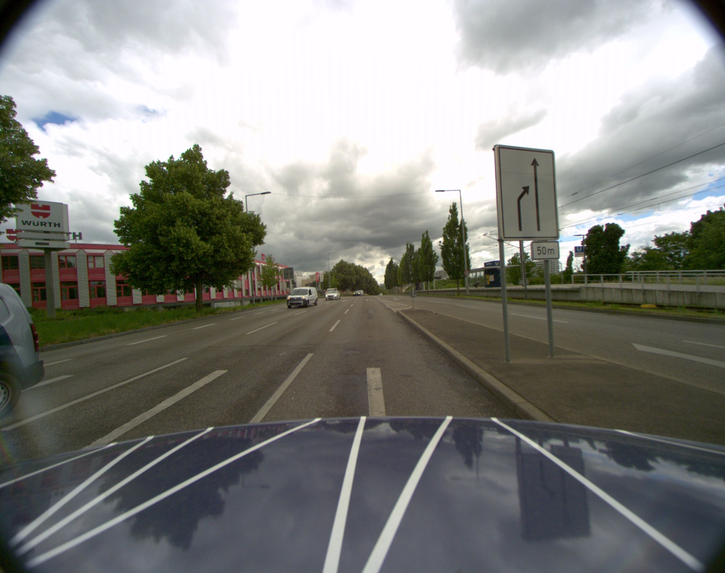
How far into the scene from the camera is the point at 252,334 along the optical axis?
9.61 m

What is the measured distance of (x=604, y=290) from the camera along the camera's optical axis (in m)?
17.7

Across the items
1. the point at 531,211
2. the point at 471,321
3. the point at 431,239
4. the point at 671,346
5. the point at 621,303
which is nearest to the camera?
the point at 531,211

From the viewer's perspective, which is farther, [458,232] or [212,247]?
[458,232]

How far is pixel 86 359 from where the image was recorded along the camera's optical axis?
6.84 meters

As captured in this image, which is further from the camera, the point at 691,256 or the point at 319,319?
the point at 691,256

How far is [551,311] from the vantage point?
13.1 m

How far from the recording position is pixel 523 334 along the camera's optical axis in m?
7.74

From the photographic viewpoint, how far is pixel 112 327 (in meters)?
11.3

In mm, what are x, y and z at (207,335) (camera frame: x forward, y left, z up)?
(9756, 5993, -1759)

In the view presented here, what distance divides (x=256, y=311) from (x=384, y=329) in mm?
14657

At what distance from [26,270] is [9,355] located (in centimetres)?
3789

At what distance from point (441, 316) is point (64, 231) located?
26237 mm

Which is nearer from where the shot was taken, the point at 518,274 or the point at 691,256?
the point at 691,256

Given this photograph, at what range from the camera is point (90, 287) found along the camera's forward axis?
92.6ft

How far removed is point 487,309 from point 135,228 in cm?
2280

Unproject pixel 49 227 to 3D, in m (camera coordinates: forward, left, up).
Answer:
(17.72, 21.92, 4.31)

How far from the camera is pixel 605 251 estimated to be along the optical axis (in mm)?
42269

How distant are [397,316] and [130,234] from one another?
19162 mm

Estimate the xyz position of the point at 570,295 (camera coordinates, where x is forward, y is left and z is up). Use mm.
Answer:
(20578, -16674, -536)

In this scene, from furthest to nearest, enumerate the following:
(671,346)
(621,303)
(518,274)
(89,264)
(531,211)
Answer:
(518,274) > (89,264) > (621,303) > (671,346) > (531,211)

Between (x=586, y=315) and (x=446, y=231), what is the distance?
66.9 feet

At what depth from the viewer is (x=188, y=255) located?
579 inches
